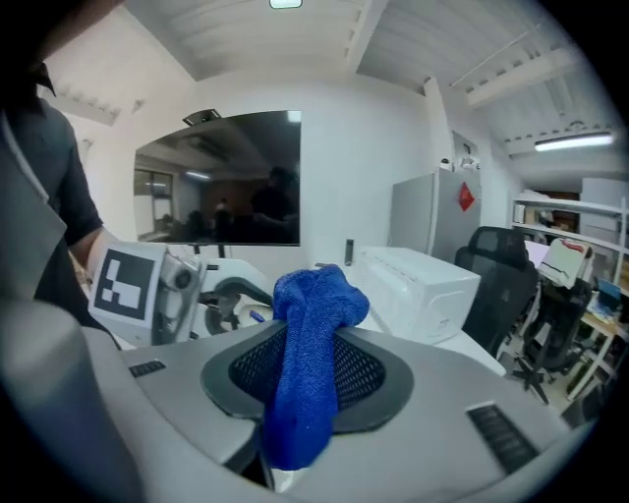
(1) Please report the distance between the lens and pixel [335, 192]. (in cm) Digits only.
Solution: 121.2
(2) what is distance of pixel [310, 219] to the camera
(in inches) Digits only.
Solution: 49.4
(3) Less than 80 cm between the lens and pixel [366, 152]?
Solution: No
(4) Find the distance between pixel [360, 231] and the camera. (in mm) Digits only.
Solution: 1290
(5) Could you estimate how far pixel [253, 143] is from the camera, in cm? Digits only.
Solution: 62.3
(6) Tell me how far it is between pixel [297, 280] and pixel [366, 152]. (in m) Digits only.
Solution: 1.433
